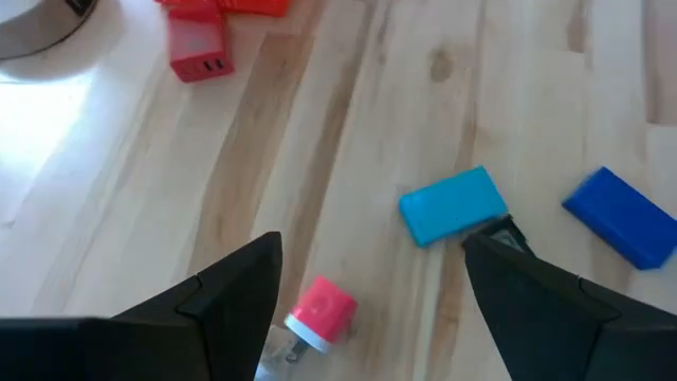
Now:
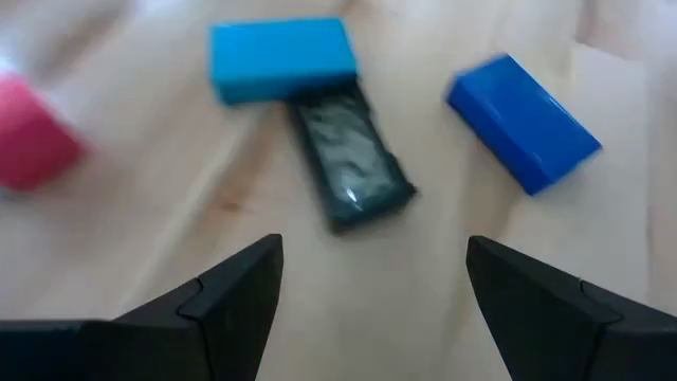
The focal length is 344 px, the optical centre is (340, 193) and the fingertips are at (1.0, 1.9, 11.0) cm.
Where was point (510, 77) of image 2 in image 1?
[609, 188]
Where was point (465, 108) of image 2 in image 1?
[579, 212]
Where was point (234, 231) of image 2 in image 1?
[458, 338]
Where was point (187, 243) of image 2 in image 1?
[435, 353]
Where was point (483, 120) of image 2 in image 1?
[593, 220]
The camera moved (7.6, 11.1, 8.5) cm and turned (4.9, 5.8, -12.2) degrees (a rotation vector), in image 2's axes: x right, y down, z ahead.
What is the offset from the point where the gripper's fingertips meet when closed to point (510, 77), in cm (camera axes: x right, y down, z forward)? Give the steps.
Match in image 1: (609, 188)
Lens distortion: small
With the camera's turn undone = (609, 188) rotated by (-4.9, -5.8, 12.2) degrees = (552, 267)
Disparity in y = 267 - 77 = 190 px
Pixels from centre = 267 - 193 = 74 px
Depth = (focal length × move down - pixels from centre × move ahead) / disparity = (344 × 11.1 - 74 × 8.5) / 190 = (3818.4 - 629) / 190 = 3189.4 / 190 = 16.8 cm
Right of the camera = (x - centre x) × depth / focal length = (510 - 340) × 16.8 / 344 = 8.3 cm
Down from the camera = (y - centre y) × depth / focal length = (77 - 193) × 16.8 / 344 = -5.7 cm
From the fingertips = (right, down, depth) - fingertips = (8.3, -5.7, 16.8) - (1.0, 1.9, 11.0) = (7.3, -7.6, 5.8) cm
Between the fingers? no
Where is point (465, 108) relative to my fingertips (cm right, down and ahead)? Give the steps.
Match in image 1: (579, 212)
Lens distortion: small
With the camera's turn undone = (579, 212) rotated by (-4.9, -5.8, 12.2) degrees = (522, 284)
Disparity in y = 284 - 108 = 176 px
Pixels from centre = 284 - 193 = 91 px
Depth = (focal length × move down - pixels from centre × move ahead) / disparity = (344 × 11.1 - 91 × 8.5) / 176 = (3818.4 - 773.5) / 176 = 3044.9 / 176 = 17.3 cm
Right of the camera = (x - centre x) × depth / focal length = (465 - 340) × 17.3 / 344 = 6.3 cm
Down from the camera = (y - centre y) × depth / focal length = (108 - 193) × 17.3 / 344 = -4.3 cm
From the fingertips = (right, down, depth) - fingertips = (6.3, -4.3, 17.3) - (1.0, 1.9, 11.0) = (5.3, -6.2, 6.3) cm
Between the fingers? no
